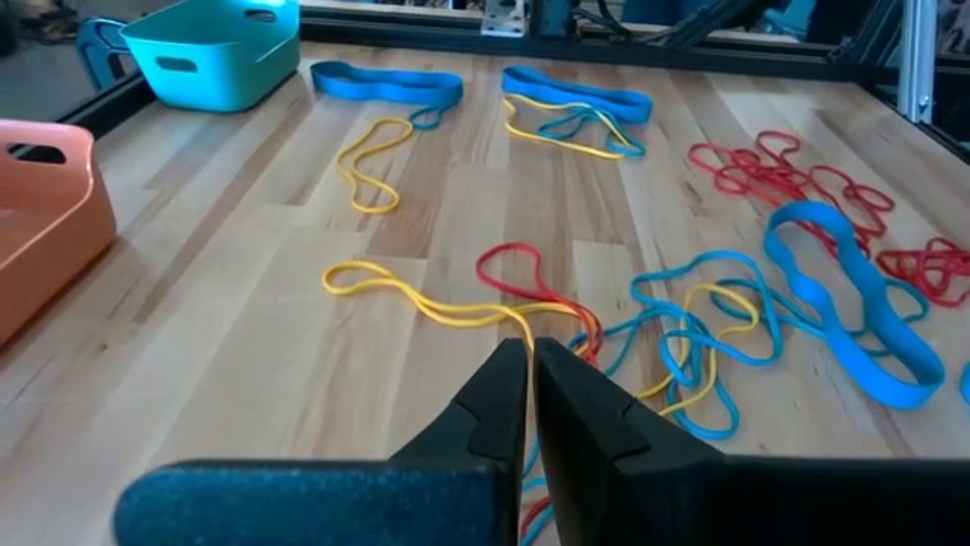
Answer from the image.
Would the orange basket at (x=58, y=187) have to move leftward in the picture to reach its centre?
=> No.
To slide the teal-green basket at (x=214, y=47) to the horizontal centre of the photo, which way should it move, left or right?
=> Right.
